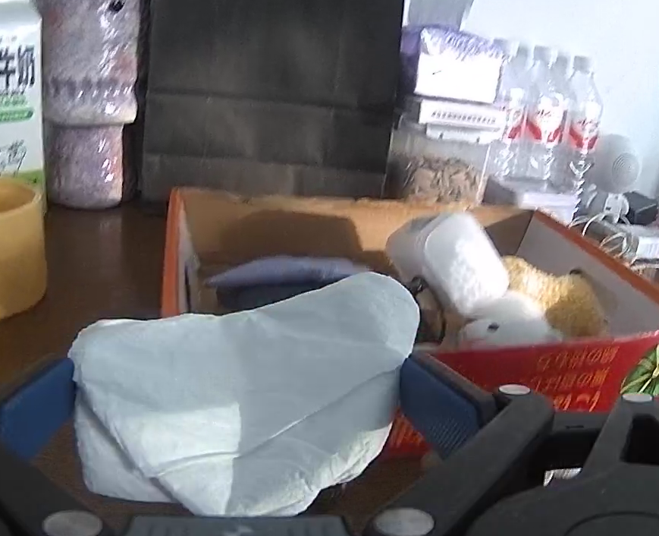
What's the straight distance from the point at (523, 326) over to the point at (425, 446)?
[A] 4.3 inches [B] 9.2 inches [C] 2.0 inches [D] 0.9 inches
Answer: [A] 4.3 inches
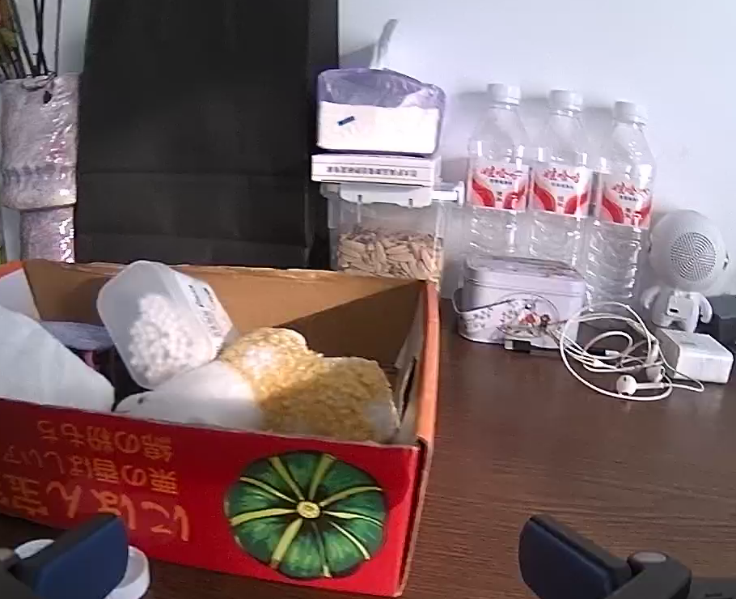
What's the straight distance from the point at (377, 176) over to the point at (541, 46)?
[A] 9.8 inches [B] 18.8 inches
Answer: [A] 9.8 inches
